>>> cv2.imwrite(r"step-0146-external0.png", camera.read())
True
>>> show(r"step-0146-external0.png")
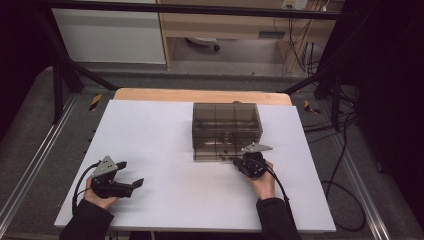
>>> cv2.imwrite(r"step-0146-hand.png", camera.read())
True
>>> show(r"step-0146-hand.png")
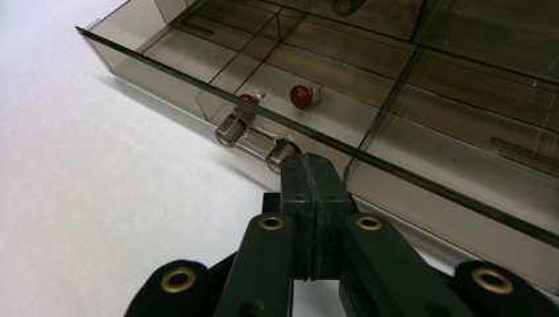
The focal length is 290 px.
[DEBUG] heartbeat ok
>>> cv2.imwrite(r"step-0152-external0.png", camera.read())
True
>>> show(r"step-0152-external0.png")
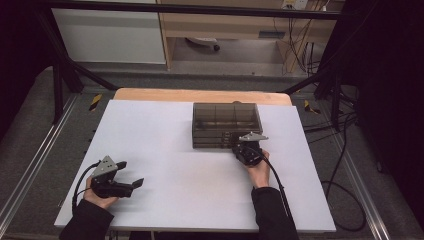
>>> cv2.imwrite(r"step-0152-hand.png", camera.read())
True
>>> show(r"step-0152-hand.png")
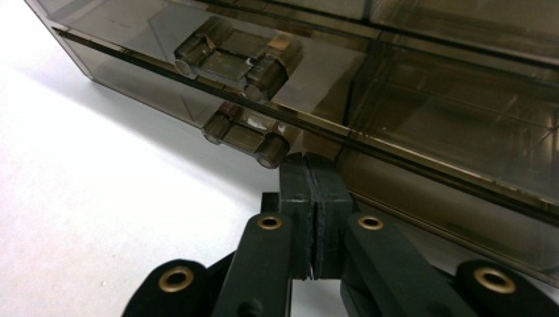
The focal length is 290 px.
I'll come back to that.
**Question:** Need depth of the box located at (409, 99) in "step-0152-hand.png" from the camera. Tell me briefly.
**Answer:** Maybe 2.7 in.

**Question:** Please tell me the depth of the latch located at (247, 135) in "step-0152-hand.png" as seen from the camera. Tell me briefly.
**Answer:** Maybe 3.9 in.

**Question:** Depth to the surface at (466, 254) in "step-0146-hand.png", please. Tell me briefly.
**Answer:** Around 3.4 in.

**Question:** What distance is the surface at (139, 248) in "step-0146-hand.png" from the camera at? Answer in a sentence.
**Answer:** Its depth is about 4.5 in.

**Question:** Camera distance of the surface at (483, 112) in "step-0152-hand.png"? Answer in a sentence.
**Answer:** Its depth is about 2.4 in.

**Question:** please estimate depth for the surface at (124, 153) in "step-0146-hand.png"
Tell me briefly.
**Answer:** Around 5.5 in.

